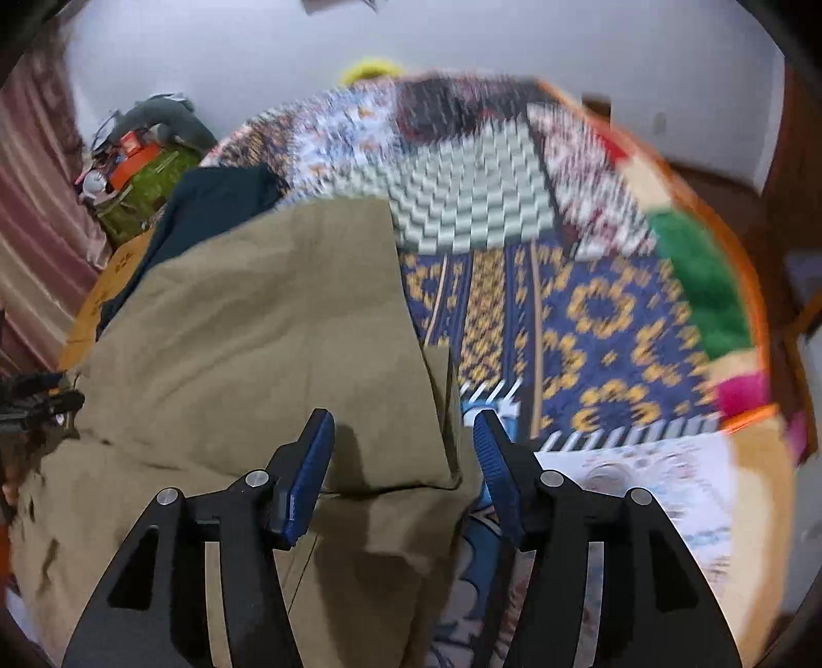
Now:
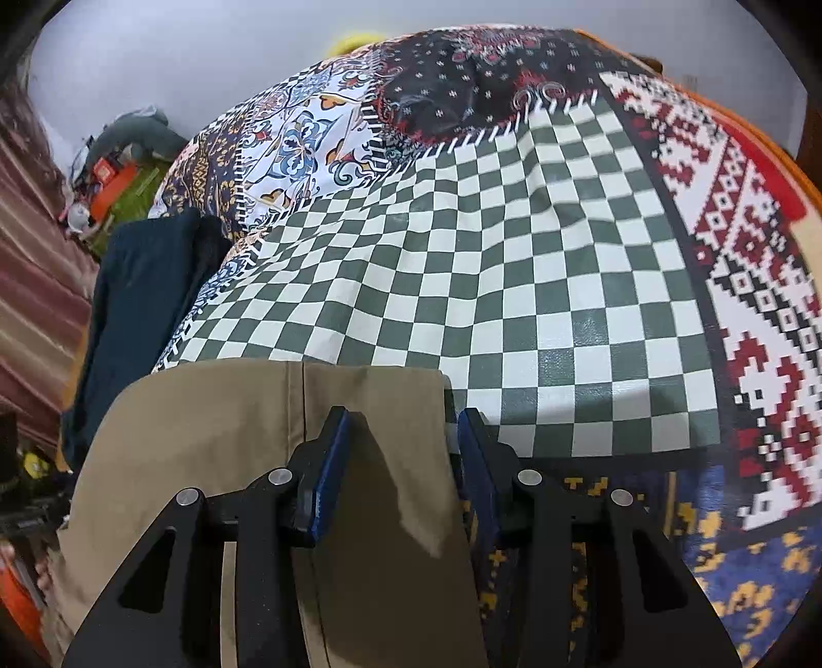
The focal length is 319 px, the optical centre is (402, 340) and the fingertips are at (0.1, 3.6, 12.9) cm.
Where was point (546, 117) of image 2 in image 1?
[491, 131]
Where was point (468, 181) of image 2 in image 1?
[446, 163]
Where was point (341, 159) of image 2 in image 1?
[371, 147]
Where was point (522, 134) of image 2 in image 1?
[477, 139]
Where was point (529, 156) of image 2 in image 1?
[479, 150]
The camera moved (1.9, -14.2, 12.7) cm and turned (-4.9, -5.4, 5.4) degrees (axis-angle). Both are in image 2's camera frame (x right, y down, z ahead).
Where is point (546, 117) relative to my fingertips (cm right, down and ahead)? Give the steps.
Same point in image 1: (491, 131)
Lens distortion: too large to triangulate
Depth ≈ 14.6 cm
Right of the camera ≈ 9.0 cm
Down from the camera ≈ -13.9 cm
Offset = (right, down, depth) - fingertips = (9.0, -13.9, 14.6) - (0.1, 3.6, 12.9) = (8.9, -17.5, 1.7) cm
Would the fingertips close on that exact spot? no
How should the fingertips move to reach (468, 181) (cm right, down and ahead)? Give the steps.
Same point in image 1: (446, 163)
Lens distortion: too large to triangulate
Depth ≈ 17.6 cm
Right of the camera ≈ 4.1 cm
Down from the camera ≈ -9.8 cm
Offset = (right, down, depth) - fingertips = (4.1, -9.8, 17.6) - (0.1, 3.6, 12.9) = (4.0, -13.4, 4.7) cm
Would the fingertips close on that exact spot? no
